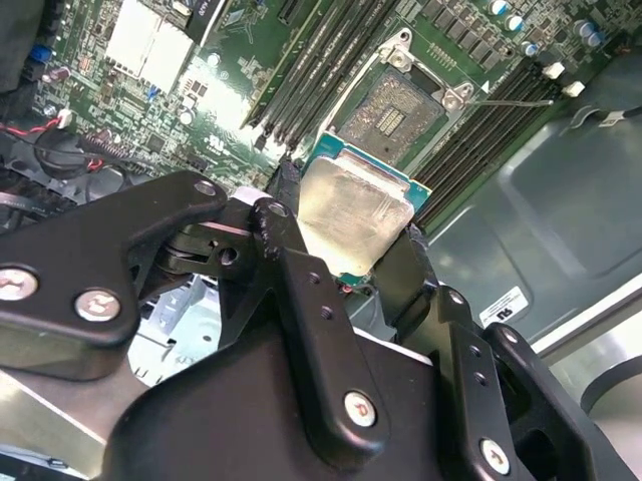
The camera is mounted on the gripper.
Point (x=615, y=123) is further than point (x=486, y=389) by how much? That's about 0.153 m.
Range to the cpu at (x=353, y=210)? Approximately 0.143 m.
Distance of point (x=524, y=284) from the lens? It's 0.229 m away.
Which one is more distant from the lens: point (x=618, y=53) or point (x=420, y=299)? It's point (x=618, y=53).
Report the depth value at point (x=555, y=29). 0.246 m.
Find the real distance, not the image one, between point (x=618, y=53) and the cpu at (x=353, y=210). About 0.236 m apart.
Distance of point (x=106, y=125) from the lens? Its depth is about 0.289 m.
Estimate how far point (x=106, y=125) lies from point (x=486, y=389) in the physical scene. The distance is about 0.303 m.
